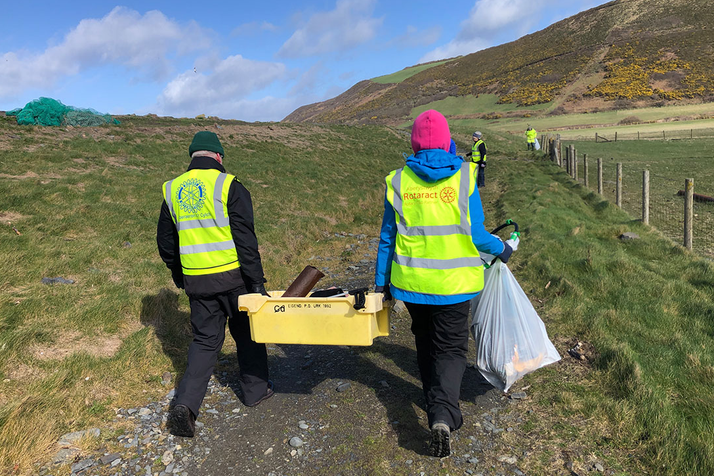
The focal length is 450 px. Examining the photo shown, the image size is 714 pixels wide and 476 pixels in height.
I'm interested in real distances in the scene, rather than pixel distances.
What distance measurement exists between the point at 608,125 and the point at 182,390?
58117mm

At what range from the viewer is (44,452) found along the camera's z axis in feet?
10.3

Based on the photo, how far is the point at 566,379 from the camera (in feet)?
13.4

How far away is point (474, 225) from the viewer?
3.14m

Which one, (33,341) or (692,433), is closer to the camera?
(692,433)

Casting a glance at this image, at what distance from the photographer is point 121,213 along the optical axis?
8609mm

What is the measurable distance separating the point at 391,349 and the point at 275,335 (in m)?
1.96

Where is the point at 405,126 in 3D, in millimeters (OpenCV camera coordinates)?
(7103, -16228, 64874)

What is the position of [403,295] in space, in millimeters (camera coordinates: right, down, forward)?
(342, 421, 3256)

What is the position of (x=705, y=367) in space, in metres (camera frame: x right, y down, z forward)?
(3.05, 1.13, 3.91)

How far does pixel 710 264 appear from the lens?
6.82 metres

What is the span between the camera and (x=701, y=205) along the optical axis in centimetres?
1211

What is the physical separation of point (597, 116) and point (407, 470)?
65.3m

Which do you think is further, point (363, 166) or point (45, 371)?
point (363, 166)

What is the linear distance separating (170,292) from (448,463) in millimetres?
4248

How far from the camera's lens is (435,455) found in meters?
3.08

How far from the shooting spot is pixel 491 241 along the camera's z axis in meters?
3.23

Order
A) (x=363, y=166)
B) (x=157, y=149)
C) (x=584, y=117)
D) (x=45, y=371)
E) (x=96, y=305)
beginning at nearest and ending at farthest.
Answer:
(x=45, y=371), (x=96, y=305), (x=157, y=149), (x=363, y=166), (x=584, y=117)

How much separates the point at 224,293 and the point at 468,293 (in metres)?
2.00

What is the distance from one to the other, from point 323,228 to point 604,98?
7052 cm

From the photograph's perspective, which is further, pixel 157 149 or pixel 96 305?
pixel 157 149

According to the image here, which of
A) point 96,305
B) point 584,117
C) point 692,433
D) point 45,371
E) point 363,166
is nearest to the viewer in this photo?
point 692,433

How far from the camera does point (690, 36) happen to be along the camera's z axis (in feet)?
257
